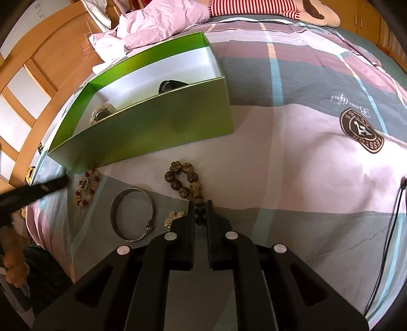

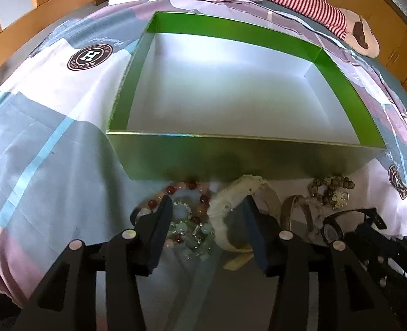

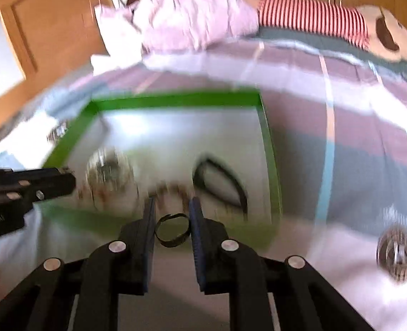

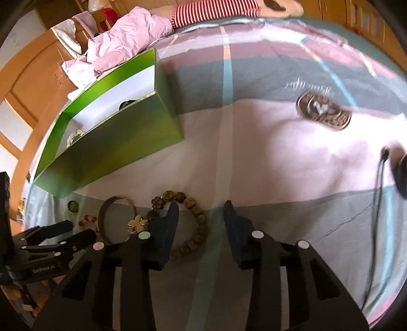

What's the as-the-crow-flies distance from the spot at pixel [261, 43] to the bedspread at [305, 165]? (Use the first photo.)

Roughly 0.34 m

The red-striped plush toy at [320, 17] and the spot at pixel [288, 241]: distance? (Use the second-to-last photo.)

Roughly 0.95 m

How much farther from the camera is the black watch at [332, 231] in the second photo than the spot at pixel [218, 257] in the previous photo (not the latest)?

0.08 m

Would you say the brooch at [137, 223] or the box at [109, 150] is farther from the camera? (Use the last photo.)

The box

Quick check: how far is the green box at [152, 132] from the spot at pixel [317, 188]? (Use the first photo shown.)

Roughly 0.17 m

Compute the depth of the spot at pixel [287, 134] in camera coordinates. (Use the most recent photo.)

Roughly 0.14 m

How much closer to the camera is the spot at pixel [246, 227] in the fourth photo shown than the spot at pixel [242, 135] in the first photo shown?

0.08 m

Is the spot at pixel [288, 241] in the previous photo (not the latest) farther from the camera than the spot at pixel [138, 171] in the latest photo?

Yep

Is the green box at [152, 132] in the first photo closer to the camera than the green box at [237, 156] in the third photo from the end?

Nope

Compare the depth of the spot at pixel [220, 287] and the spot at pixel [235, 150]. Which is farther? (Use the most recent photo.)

The spot at pixel [235, 150]

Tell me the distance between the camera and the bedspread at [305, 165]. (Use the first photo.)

Roughly 0.13 m

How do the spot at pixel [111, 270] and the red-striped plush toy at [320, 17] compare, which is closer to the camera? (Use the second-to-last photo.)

The spot at pixel [111, 270]

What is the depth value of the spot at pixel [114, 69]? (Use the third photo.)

Roughly 0.51 m

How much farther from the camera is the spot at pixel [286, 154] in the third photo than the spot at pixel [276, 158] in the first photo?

0.16 m

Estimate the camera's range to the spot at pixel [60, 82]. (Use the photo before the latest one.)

Roughly 0.53 m

